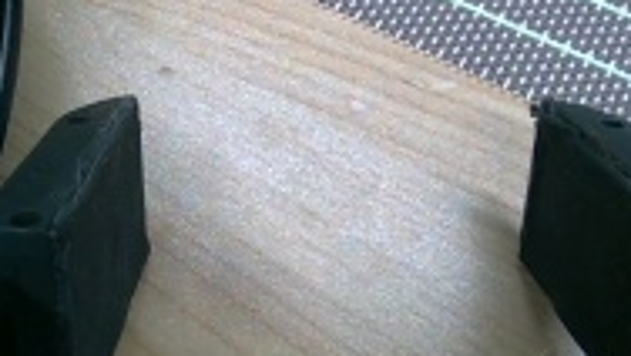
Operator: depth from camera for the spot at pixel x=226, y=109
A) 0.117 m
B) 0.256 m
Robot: A) 0.117 m
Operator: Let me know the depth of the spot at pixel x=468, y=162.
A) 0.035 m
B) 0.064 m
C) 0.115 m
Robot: C) 0.115 m
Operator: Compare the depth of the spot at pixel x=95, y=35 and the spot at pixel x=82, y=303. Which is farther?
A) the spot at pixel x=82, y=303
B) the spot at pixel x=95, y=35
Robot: B) the spot at pixel x=95, y=35
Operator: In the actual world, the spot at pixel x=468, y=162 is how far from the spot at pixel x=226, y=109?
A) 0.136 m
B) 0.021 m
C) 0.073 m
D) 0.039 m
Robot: D) 0.039 m
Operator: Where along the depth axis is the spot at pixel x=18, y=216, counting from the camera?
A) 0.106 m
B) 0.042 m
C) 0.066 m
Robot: C) 0.066 m
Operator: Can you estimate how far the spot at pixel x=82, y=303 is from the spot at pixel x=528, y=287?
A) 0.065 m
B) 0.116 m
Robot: A) 0.065 m
